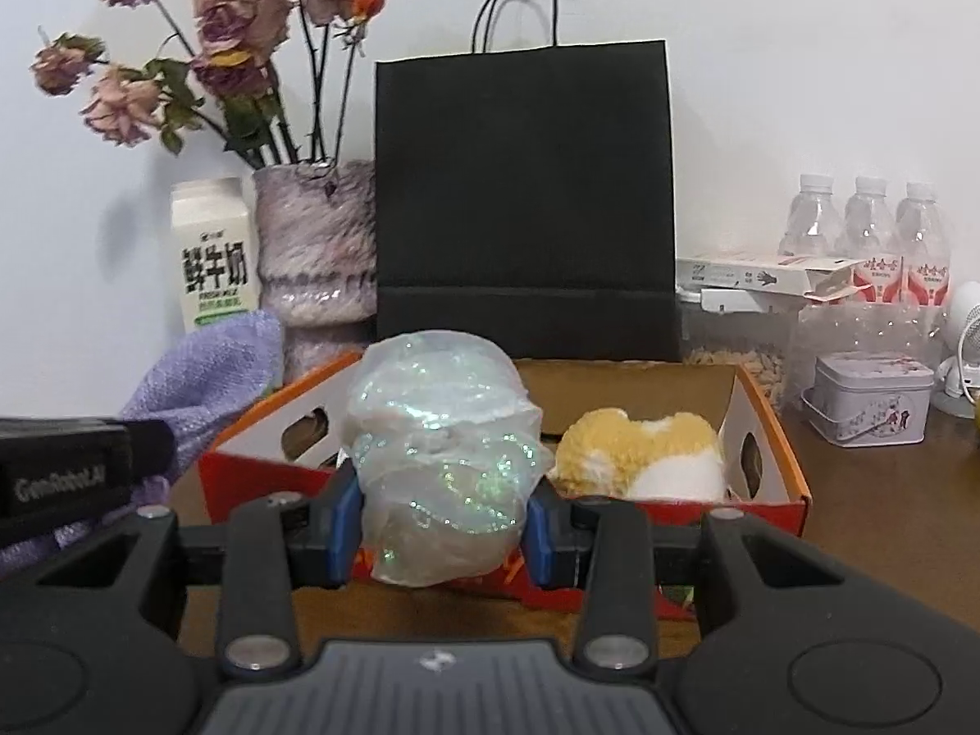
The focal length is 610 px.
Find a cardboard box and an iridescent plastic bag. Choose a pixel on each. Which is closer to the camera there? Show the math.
Cardboard box: at (284, 442), depth ≈ 41.5 cm
Iridescent plastic bag: at (444, 424), depth ≈ 12.3 cm
Comparison: 12.3 < 41.5
Answer: iridescent plastic bag
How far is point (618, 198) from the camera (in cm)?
45.7
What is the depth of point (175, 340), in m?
0.754
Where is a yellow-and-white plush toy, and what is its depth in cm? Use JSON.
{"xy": [608, 454], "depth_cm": 34.0}
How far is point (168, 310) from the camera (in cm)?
74.7
